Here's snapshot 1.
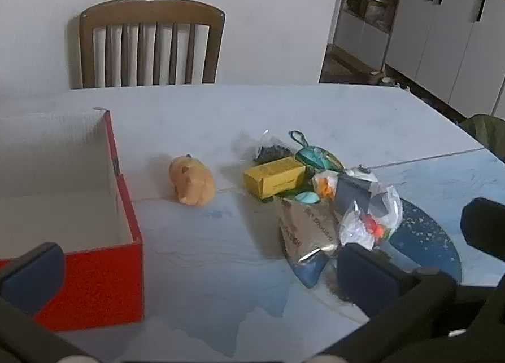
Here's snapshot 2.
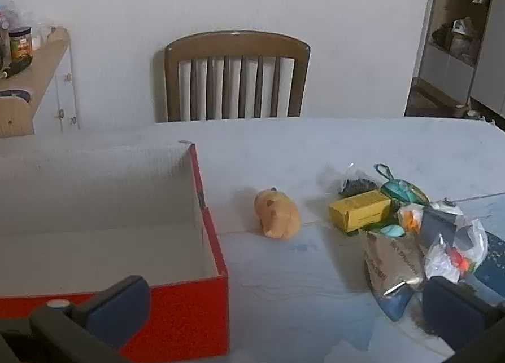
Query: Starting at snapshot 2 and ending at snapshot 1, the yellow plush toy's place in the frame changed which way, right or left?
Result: left
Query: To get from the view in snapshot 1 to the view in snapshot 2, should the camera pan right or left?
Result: left
